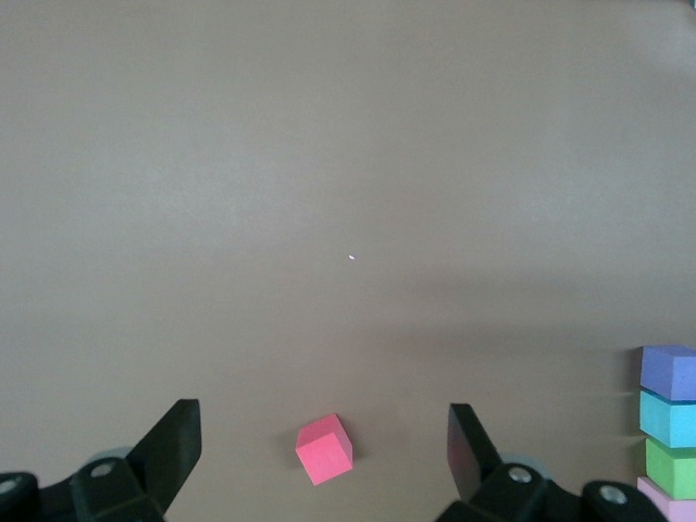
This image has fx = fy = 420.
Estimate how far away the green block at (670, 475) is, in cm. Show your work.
Actual size ≈ 6.7 cm
Endpoints: (670, 448), (670, 496)
Apparent size = 496 - 448 = 48 px
Depth = focal length · actual size / apparent size = 420 · 6.7 / 48 = 58.6 cm
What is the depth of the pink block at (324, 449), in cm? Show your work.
Actual size ≈ 8.0 cm
Endpoints: (311, 423), (337, 475)
Apparent size = √((337 - 311)² + (475 - 423)²) = 58 px
Depth = focal length · actual size / apparent size = 420 · 8.0 / 58 = 57.9 cm
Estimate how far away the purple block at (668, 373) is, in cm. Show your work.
Actual size ≈ 7.9 cm
Endpoints: (668, 345), (668, 399)
Apparent size = 399 - 345 = 54 px
Depth = focal length · actual size / apparent size = 420 · 7.9 / 54 = 61.4 cm
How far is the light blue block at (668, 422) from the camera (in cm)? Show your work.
Actual size ≈ 6.5 cm
Endpoints: (668, 400), (668, 446)
Apparent size = 446 - 400 = 46 px
Depth = focal length · actual size / apparent size = 420 · 6.5 / 46 = 59.3 cm
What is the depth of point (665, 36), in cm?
59.8
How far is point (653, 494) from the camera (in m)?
0.626
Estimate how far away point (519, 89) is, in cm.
59.9
